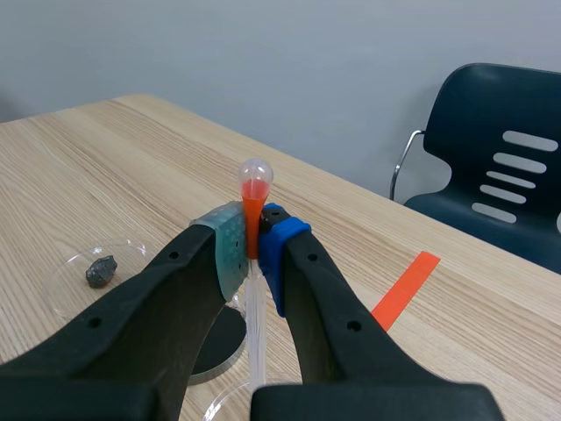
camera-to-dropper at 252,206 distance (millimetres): 116
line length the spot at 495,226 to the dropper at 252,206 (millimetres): 921
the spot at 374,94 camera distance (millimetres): 870
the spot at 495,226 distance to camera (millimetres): 860
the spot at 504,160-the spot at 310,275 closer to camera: spot at 310,275
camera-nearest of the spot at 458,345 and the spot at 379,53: spot at 458,345
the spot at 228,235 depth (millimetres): 107
